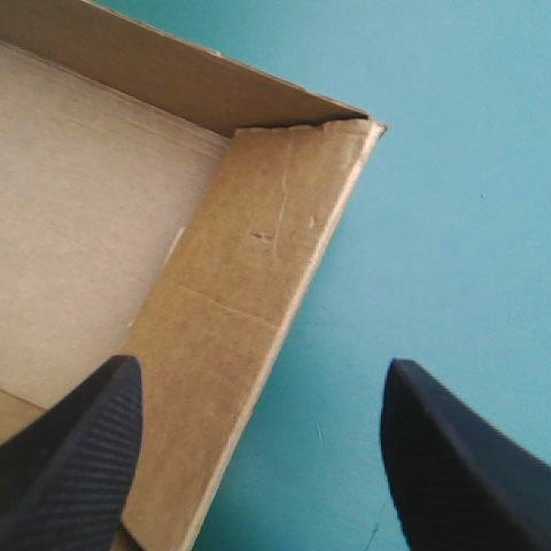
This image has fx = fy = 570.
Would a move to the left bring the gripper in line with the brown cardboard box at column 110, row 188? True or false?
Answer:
True
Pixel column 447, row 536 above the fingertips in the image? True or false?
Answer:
False.
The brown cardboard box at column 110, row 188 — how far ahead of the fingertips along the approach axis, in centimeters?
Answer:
That'd be 21.1 cm.
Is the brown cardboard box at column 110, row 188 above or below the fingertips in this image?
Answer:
The brown cardboard box at column 110, row 188 appears above the fingertips in the image.
